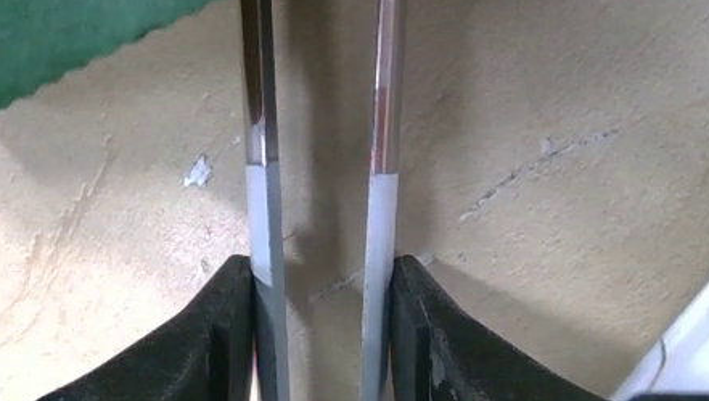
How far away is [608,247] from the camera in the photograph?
5.62 inches

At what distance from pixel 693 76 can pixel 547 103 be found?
2.8cm

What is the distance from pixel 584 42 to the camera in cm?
14.0

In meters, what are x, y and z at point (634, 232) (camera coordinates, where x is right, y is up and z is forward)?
(0.056, -0.006, 0.141)

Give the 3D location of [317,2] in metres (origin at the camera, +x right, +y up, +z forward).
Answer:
(-0.008, 0.043, 0.152)

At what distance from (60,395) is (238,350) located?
0.031 metres

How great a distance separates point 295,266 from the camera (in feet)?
0.522

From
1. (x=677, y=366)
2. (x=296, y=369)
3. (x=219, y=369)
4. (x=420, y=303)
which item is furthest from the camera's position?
(x=296, y=369)

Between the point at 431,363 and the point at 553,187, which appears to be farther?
the point at 553,187

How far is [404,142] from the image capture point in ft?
0.495

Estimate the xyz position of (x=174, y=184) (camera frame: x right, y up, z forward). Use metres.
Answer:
(-0.043, 0.004, 0.164)

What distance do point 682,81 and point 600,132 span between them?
0.059ft

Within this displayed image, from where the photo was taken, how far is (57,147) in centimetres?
17.1

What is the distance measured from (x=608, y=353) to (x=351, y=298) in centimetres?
5.5

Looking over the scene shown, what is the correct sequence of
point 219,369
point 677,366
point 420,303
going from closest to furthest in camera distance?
point 219,369
point 420,303
point 677,366

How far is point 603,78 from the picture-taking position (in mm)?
140

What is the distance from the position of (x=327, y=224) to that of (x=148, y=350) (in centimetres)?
6.9

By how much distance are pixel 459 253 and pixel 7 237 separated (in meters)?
0.116

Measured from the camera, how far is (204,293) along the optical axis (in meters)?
0.119

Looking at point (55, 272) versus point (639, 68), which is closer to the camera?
point (639, 68)

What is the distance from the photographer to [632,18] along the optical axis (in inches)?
5.43

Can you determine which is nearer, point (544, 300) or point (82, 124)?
point (544, 300)

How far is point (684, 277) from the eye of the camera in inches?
5.50
